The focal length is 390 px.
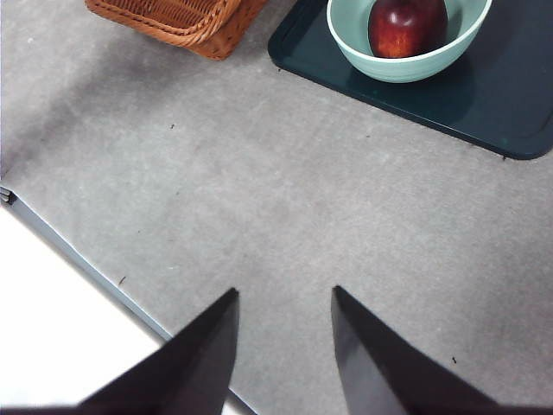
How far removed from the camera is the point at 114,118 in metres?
0.43

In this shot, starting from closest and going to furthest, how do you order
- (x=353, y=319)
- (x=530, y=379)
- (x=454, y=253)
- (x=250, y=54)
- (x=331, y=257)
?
(x=353, y=319)
(x=530, y=379)
(x=454, y=253)
(x=331, y=257)
(x=250, y=54)

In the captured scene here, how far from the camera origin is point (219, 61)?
0.41m

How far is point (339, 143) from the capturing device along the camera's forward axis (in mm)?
335

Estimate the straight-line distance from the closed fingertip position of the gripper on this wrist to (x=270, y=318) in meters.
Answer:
0.18

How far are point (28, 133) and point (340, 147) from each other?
37.2 cm

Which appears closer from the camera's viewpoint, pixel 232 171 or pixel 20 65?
pixel 232 171

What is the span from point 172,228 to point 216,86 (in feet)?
0.51

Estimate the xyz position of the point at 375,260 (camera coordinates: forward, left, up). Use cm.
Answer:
(29.1, -6.9, -4.1)

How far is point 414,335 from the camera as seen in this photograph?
26.5cm

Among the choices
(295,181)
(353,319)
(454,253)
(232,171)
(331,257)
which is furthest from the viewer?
(232,171)

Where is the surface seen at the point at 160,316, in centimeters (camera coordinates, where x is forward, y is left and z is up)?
(32.5, 10.2, -9.1)

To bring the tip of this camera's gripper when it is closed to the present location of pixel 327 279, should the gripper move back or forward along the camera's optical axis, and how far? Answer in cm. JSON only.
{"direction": "forward", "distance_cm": 17.3}

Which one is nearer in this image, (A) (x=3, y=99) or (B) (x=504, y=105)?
(B) (x=504, y=105)

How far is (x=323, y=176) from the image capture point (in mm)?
327

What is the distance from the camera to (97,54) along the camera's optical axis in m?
0.47

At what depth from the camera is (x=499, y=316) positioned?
25.5 centimetres

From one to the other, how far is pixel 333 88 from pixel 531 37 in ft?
0.53

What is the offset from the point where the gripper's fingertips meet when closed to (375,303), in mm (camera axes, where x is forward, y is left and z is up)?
(157, -65, -40)

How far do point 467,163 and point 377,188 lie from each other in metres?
0.07

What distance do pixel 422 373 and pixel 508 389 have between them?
8.46 inches

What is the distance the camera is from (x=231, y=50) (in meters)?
0.41

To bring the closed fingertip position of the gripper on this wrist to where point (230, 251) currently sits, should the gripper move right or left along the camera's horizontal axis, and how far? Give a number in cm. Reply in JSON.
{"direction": "left", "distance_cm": 4.6}

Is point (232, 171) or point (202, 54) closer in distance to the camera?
point (232, 171)

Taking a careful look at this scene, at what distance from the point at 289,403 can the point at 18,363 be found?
25.3 centimetres

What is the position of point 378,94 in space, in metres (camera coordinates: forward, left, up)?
(0.335, -0.081, 0.096)

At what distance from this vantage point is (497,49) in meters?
0.32
